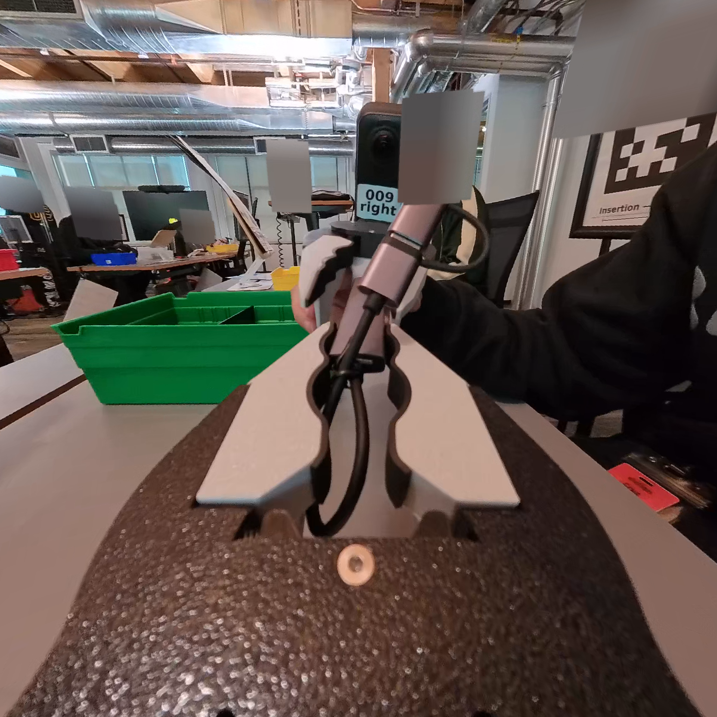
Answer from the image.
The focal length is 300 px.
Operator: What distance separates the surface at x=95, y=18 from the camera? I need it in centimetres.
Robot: Its depth is about 252.1 centimetres.
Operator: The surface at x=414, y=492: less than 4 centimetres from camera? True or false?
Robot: False
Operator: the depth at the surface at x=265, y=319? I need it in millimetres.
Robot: Roughly 519 millimetres from the viewpoint.
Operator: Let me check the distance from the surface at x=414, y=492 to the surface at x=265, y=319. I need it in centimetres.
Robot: It's about 49.2 centimetres.
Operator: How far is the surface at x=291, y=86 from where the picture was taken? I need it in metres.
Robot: I'd say 4.403 metres.
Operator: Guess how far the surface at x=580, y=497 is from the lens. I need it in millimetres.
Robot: I'd estimate 64 millimetres.
